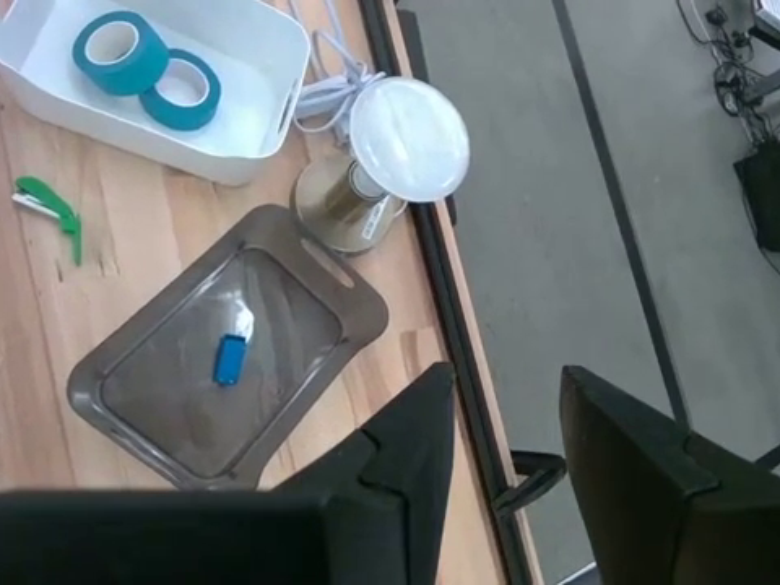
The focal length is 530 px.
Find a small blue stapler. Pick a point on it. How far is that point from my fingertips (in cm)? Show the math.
Where the fingertips would meet: pixel (511, 384), depth ≈ 10.9 cm
Small blue stapler: pixel (231, 359), depth ≈ 42.2 cm
Forward = object depth − fingertip depth = 42.2 − 10.9 = 31.3 cm
Right of the fingertips ≈ -19.4 cm
Down from the fingertips ≈ 3.4 cm
Total distance = √(forward² + right² + down²) = √(31.3² + (-19.4)² + 3.4²) = 37.0 cm
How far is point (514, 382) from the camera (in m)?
1.687
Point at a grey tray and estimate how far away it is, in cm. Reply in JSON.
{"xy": [151, 415], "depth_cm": 40.3}
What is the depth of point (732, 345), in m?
2.352
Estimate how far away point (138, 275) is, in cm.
41.9
